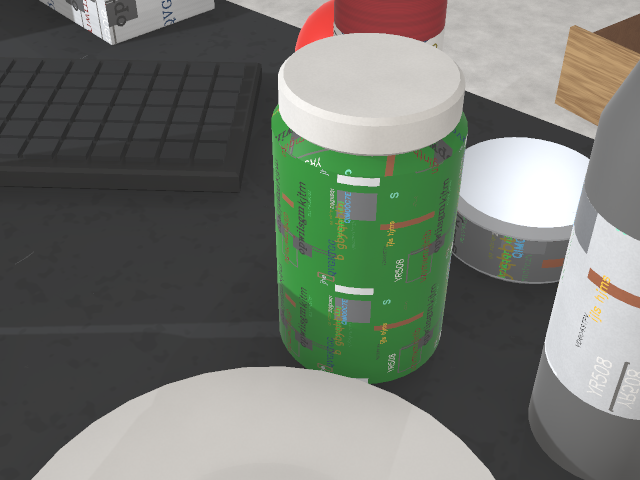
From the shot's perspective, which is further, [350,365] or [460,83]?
[350,365]

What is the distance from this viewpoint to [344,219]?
298 millimetres

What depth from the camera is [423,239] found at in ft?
1.016

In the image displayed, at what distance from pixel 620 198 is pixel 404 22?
0.546 ft

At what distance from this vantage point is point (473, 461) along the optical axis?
0.311 metres

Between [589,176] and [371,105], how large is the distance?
0.074 metres

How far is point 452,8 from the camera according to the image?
6.943ft

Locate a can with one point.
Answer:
[518, 208]

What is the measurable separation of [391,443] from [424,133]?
0.394 feet

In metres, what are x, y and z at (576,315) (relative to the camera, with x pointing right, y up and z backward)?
(0.088, -0.026, -0.288)

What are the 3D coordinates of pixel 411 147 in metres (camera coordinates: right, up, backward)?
(0.031, 0.031, -0.283)

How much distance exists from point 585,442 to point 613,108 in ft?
0.420

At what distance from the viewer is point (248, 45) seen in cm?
60.4

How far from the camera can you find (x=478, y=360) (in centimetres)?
37.0

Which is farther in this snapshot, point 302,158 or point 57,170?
point 57,170

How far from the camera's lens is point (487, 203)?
40.0 centimetres

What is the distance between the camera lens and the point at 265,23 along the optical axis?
0.632 m

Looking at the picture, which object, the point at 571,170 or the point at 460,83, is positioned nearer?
the point at 460,83
